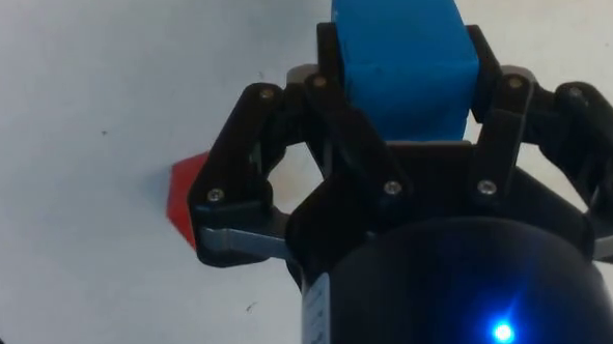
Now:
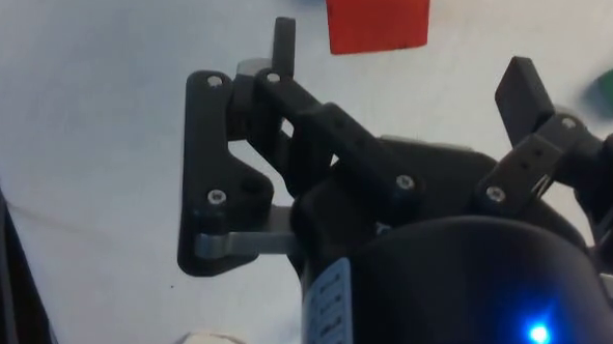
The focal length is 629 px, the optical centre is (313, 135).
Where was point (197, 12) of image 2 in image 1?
[112, 235]
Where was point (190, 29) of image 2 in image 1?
[113, 246]
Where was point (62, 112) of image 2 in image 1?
[50, 318]
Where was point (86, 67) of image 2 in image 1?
[53, 286]
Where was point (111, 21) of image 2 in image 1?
[56, 254]
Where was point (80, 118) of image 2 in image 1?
[64, 319]
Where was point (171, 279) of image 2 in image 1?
out of view
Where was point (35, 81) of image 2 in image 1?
[23, 303]
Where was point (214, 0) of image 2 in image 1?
[120, 225]
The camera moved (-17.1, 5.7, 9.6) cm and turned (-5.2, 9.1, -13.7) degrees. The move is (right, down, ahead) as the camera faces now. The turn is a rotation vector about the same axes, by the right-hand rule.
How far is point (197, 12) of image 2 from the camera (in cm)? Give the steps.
In image 1: (112, 235)
Lens distortion: small
Without the rotation = (112, 235) rotated by (5.2, -9.1, 13.7) degrees = (-15, 117)
Disparity in x = -15 - 197 = -212 px
Pixels from centre = -15 - 313 = -328 px
Depth = (focal length * move right - pixels from centre * move ahead) / disparity = (629 * (-17.1) - (-328) * 9.6) / (-212) = (-10755.9 - (-3148.8)) / (-212) = -7607.1 / (-212) = 35.9 cm
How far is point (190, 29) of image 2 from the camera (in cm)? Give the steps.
In image 1: (113, 246)
Lens distortion: small
Without the rotation = (113, 246) rotated by (5.2, -9.1, 13.7) degrees = (-16, 128)
Disparity in x = -16 - 190 = -206 px
Pixels from centre = -16 - 313 = -329 px
Depth = (focal length * move right - pixels from centre * move ahead) / disparity = (629 * (-17.1) - (-329) * 9.6) / (-206) = (-10755.9 - (-3158.4)) / (-206) = -7597.5 / (-206) = 36.9 cm
